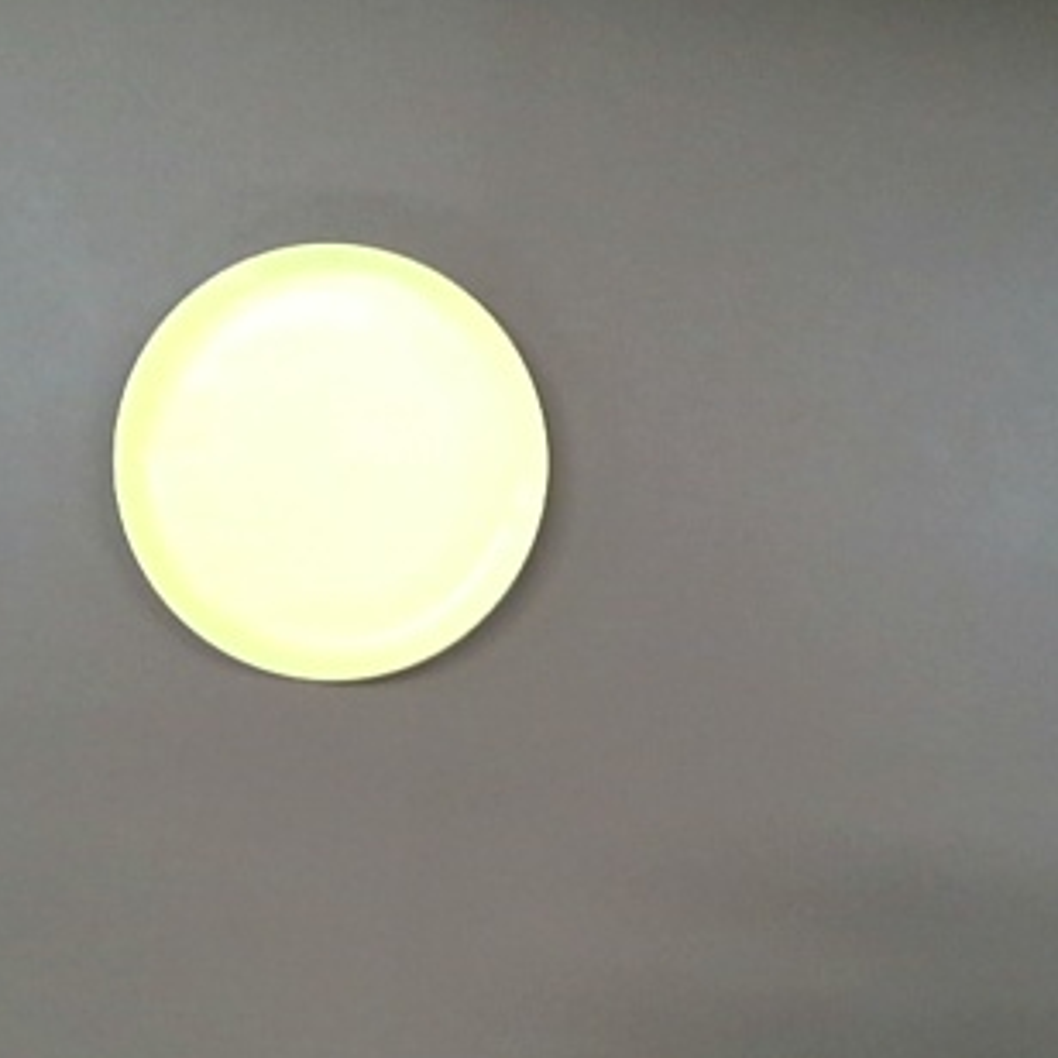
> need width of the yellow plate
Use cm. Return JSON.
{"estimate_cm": 18.7}
